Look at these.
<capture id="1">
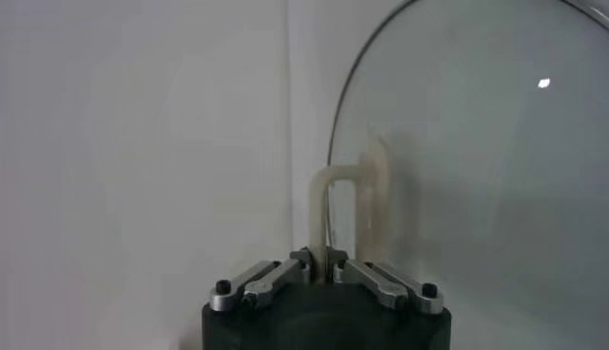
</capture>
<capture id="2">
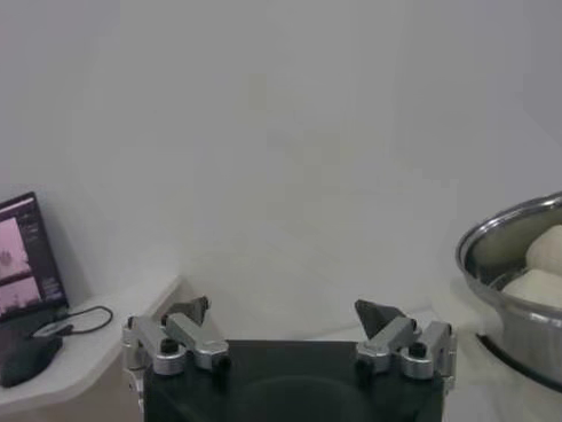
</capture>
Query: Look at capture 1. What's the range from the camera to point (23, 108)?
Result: 42.9 centimeters
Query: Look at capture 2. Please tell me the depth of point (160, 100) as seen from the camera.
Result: 71.7 centimeters
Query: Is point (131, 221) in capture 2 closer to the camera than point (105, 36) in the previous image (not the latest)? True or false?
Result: false
